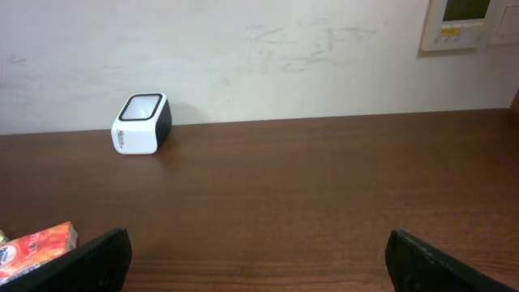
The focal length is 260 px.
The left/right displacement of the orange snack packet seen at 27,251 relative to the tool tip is 0.25 meters to the left.
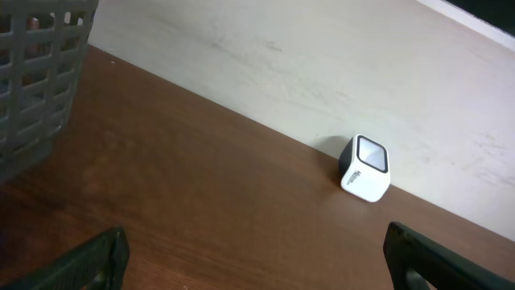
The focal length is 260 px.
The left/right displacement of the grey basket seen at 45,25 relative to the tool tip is 0.16 meters to the left.
